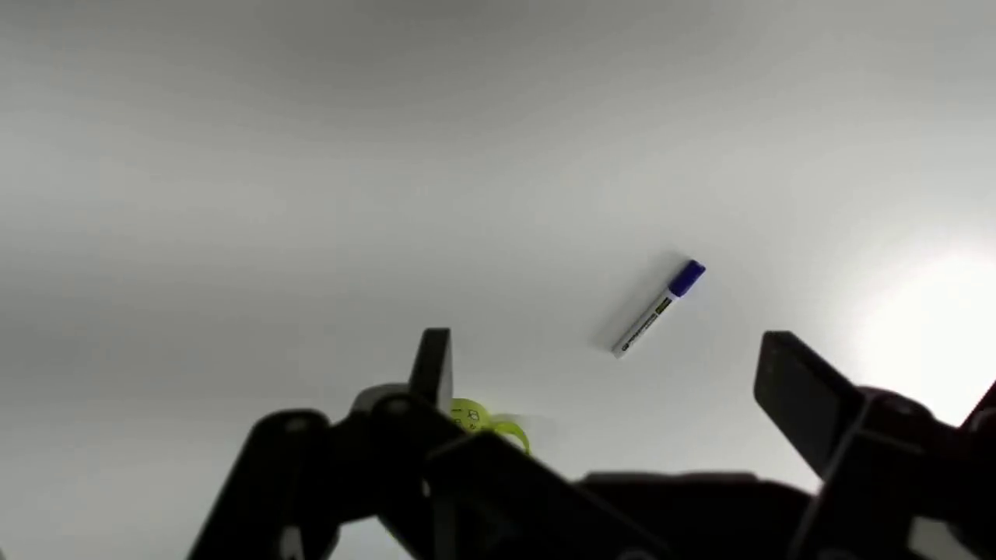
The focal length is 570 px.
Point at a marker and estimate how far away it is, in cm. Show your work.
Location: (679, 285)
Endpoints: (616, 356), (699, 263)
Size in the image = sqrt((699 - 616)^2 + (356 - 263)^2) = 125 px
Physical size ≈ 13.0 cm
Distance = focal length * physical size / size in the image = 570 * 13.0 / 125 = 59.3 cm
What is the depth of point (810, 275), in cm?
60.0
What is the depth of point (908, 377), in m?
0.708
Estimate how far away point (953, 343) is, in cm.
68.6
